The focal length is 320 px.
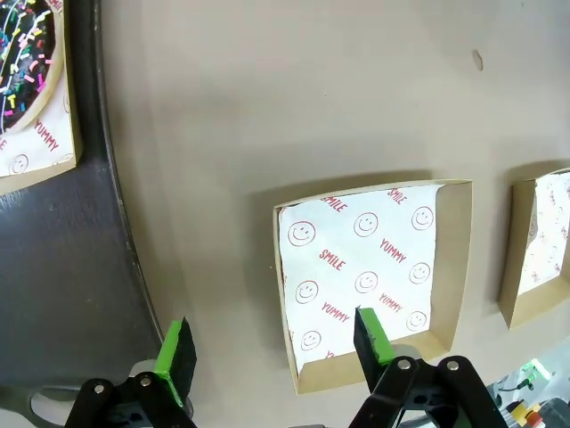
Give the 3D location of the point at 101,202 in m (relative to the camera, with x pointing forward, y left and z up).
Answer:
(0.181, 0.115, 0.010)

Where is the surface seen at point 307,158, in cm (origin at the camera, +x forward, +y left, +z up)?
(19.3, -1.4, 3.7)

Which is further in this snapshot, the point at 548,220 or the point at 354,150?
the point at 548,220

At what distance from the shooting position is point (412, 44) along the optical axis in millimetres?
181

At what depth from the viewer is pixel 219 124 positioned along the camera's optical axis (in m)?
0.180

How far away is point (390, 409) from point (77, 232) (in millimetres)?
202

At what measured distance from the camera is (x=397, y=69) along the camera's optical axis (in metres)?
0.184

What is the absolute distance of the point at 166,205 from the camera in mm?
188

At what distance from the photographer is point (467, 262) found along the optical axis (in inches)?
7.95

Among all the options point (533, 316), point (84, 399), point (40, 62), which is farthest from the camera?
point (533, 316)

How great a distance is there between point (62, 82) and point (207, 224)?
0.423 ft

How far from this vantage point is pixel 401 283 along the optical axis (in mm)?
229

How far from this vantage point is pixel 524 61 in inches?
7.63

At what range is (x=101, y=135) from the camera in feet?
0.554

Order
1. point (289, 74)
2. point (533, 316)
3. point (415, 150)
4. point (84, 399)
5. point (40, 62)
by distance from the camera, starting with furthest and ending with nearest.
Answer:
point (533, 316) > point (415, 150) > point (289, 74) > point (40, 62) > point (84, 399)

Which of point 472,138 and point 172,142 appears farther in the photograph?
point 472,138

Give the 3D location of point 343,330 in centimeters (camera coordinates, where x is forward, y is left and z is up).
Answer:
(23.3, -4.5, -8.5)

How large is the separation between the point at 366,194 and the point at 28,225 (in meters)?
0.236

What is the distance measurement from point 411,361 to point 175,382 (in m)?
0.079

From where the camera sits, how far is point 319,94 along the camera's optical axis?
18.3cm

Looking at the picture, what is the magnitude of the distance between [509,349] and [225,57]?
0.401 meters

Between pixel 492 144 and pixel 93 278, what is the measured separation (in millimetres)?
311

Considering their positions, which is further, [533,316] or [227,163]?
[533,316]
